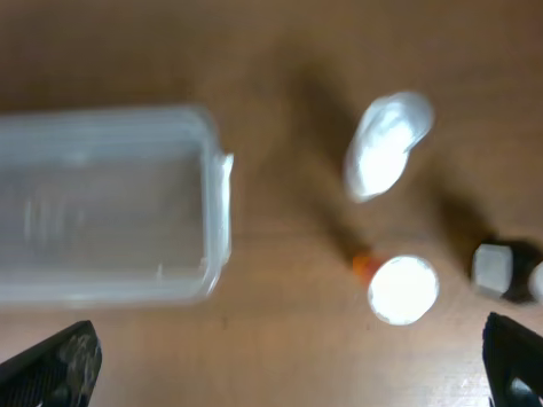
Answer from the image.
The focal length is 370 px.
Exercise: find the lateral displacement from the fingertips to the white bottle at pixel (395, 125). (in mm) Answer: right 68 millimetres
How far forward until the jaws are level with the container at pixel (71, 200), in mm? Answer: 264 millimetres
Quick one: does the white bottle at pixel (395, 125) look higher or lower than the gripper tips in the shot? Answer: higher
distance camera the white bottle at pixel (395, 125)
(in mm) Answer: 214 millimetres
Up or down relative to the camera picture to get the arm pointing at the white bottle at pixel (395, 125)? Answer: up
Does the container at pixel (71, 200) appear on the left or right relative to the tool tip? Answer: left
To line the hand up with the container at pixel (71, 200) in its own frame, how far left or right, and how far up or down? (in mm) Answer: left 206 millimetres, down 77 millimetres
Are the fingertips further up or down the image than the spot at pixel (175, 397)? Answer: up
